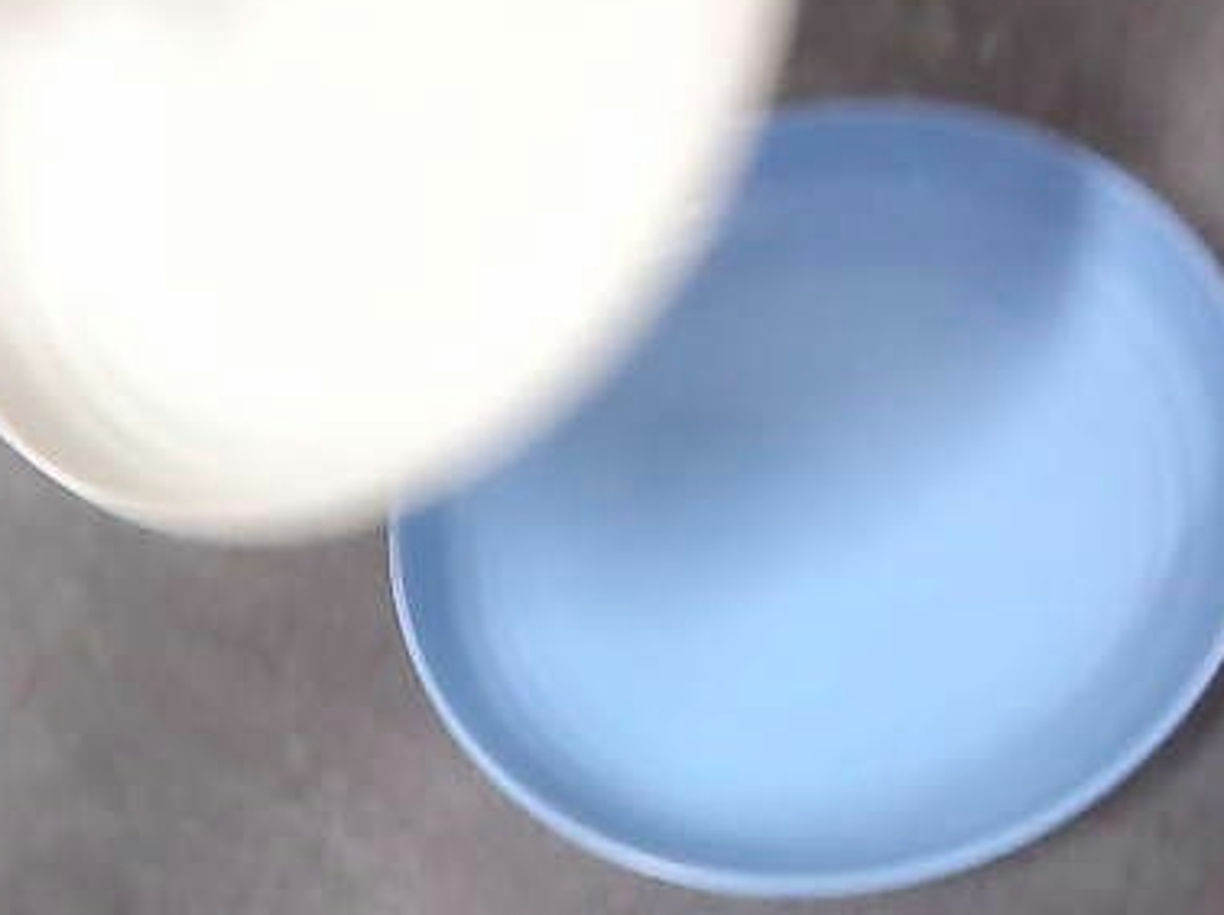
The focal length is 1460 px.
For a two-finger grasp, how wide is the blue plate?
0.194 m
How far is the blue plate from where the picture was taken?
0.347 m
